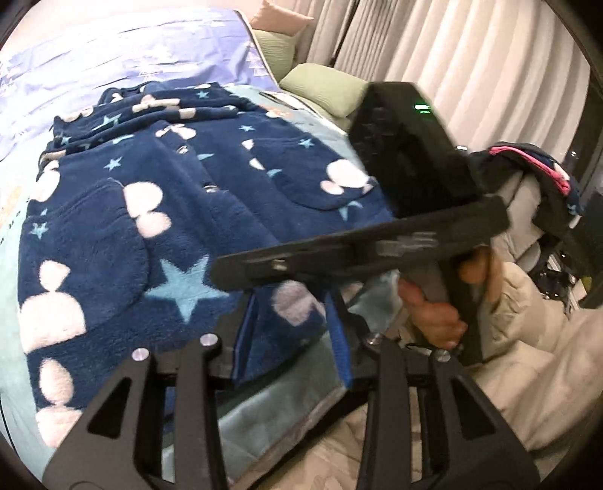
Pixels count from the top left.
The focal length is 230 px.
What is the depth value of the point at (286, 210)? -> It's roughly 0.222 m from the lens.
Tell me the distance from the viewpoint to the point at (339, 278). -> 0.086 m or so.
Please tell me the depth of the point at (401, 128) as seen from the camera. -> That's 0.101 m.
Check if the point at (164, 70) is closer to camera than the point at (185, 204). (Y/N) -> N
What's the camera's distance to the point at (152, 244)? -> Looks like 0.153 m.
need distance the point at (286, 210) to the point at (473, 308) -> approx 0.182 m
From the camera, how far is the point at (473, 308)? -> The point at (473, 308) sits about 0.117 m away.
